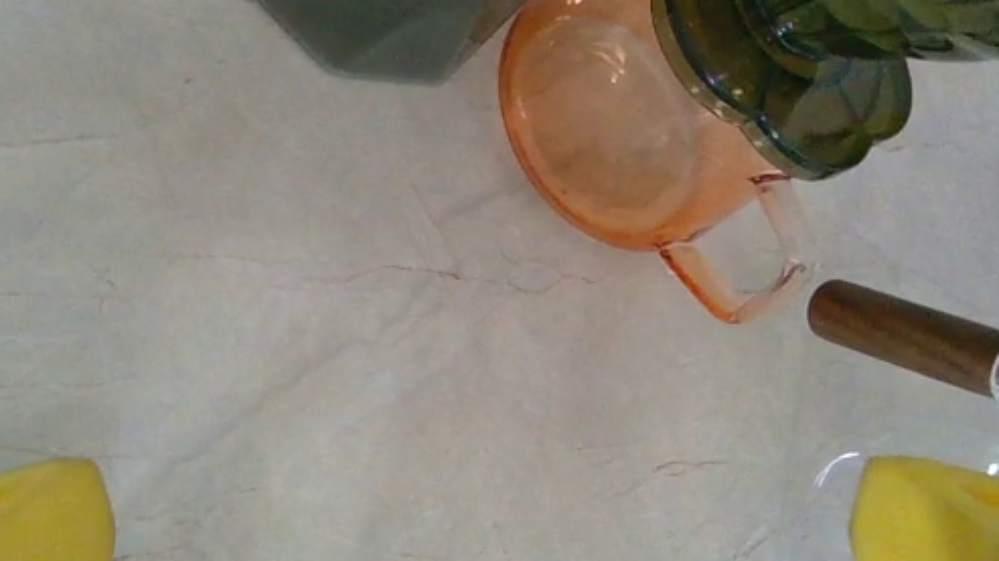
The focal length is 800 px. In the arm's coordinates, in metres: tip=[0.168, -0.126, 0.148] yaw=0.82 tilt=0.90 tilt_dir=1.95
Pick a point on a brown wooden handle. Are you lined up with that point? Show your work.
Brown wooden handle: at (902, 331)
Where the gripper would land if lowered vertically: (231, 488)
Error right in the image ≈ 0.189 m
Error up in the image ≈ 0.044 m
Image right, in the arm's axes = (cos(yaw), sin(yaw)) = (cos(0.82), sin(0.82)) = (0.682, 0.731)
Image up, in the arm's axes = (-sin(yaw), cos(yaw)) = (-0.731, 0.682)
Move = error right × image right + error up × image up = 0.189 × (0.682, 0.731) + 0.044 × (-0.731, 0.682) = (0.097, 0.168) m
New position = tip + move = (0.168, -0.126) + (0.097, 0.168) = (0.265, 0.042) m
Distance to move = √(0.097² + 0.168²) = 0.194 m
Lined up (within 0.02 m)? 0.194 ≥ 0.02, so no
